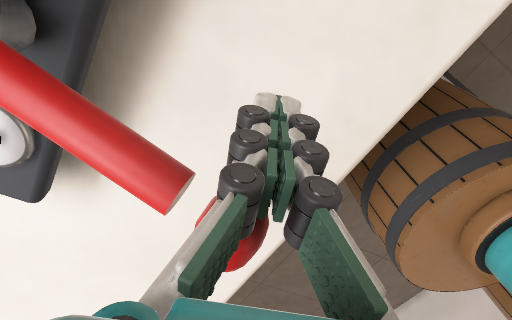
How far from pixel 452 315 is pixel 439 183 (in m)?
1.886

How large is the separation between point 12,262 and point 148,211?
0.169 meters

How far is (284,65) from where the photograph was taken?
0.219 meters

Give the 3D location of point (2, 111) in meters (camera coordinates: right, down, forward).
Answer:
(-0.155, -0.030, 0.178)

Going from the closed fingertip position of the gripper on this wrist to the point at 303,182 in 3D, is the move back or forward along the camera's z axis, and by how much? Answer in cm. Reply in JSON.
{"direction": "back", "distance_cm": 5.3}

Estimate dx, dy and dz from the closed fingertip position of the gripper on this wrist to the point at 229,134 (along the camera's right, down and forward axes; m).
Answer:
(-0.032, -0.005, 0.100)

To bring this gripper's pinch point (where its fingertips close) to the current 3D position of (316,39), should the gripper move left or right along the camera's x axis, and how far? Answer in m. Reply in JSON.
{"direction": "right", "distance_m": 0.034}

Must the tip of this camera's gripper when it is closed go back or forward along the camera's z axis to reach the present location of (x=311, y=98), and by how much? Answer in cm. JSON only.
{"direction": "forward", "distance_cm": 8.8}

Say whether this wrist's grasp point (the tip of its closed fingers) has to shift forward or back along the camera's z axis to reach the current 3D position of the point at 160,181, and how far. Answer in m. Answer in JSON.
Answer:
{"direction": "back", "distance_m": 0.036}

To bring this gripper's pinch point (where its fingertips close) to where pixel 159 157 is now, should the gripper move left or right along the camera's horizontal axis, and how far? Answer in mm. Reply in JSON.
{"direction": "left", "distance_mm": 48}

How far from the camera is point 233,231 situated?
0.259ft

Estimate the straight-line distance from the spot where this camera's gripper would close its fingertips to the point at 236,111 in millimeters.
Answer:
95

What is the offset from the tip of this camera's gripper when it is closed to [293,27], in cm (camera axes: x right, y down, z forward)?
(1.7, -7.7, 5.6)

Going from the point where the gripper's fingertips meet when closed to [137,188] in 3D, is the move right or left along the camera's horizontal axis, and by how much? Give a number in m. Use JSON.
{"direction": "left", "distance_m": 0.056}

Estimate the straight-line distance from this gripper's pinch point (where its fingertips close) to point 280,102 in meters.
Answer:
0.013

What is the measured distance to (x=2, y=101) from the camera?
111mm

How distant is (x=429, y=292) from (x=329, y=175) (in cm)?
224.2

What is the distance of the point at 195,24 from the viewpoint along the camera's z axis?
19.8 cm

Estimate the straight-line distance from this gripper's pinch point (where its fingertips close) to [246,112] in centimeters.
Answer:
2.4

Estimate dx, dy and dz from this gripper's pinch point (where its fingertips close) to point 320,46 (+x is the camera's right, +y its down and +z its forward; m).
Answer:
(0.038, -0.067, 0.065)
